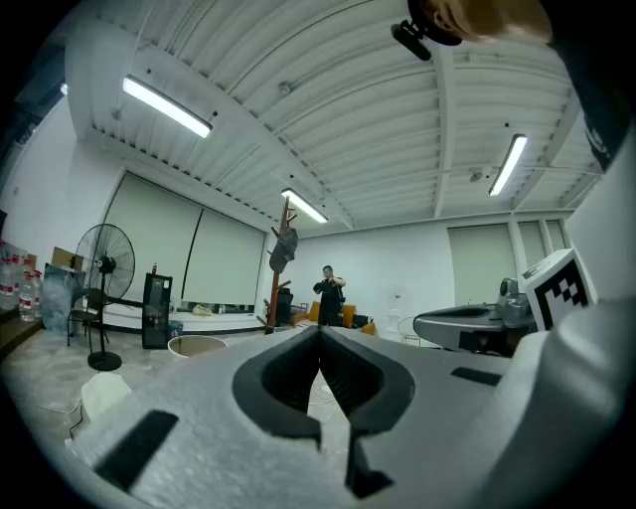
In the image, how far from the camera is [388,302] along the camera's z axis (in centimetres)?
296.5

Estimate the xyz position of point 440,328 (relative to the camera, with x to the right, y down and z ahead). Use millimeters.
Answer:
(125, 77, 118)

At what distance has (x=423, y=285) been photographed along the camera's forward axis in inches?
107.82

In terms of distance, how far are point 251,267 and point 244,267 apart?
0.202 metres

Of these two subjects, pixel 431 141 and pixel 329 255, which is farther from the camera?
pixel 329 255

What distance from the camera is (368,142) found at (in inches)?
63.27

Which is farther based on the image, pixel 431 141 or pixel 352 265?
pixel 352 265

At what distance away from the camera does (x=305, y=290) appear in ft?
13.943

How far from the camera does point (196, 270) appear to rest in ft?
8.418

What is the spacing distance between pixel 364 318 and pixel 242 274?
10.170 ft

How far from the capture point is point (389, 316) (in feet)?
9.144

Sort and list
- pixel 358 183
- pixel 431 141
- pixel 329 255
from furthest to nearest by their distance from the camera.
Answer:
pixel 329 255, pixel 358 183, pixel 431 141

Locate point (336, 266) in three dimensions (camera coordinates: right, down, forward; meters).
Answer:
(0.476, 0.362, 3.953)

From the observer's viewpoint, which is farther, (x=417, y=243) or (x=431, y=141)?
(x=417, y=243)

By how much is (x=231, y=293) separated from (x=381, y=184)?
3.917 meters

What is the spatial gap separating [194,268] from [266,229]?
6.811 feet

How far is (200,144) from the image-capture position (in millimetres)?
1576

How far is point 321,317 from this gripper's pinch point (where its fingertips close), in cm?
300.9

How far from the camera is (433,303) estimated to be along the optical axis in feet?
8.293

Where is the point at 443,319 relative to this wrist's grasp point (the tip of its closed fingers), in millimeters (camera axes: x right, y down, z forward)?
(126, 18, 15)

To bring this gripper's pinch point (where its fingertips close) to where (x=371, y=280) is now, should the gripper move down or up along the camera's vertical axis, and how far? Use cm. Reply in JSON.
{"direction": "down", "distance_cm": 59.4}

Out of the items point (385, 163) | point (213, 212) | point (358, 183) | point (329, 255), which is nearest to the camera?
point (385, 163)

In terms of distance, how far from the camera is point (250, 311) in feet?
12.072

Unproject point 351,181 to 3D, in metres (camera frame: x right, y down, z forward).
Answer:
(0.559, -1.230, 2.382)

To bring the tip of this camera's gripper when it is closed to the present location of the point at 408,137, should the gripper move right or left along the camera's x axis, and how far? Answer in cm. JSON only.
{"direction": "right", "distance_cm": 111.0}

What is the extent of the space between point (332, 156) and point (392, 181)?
1.106 meters

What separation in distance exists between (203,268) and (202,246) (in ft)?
1.591
